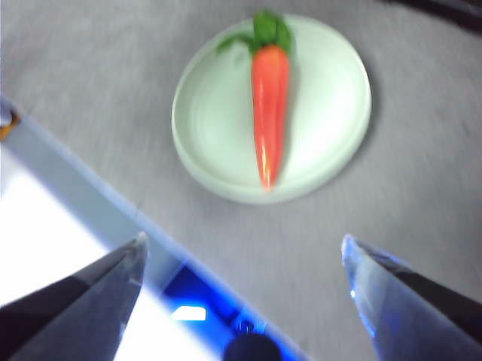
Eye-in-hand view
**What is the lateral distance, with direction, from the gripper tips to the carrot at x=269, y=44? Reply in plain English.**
0.024 m to the right to line up with the carrot at x=269, y=44.

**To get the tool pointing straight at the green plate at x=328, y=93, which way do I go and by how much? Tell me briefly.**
Shift 0.084 m to the right and 0.029 m up.

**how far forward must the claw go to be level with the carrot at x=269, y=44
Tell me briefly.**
0.261 m in the pointing direction.

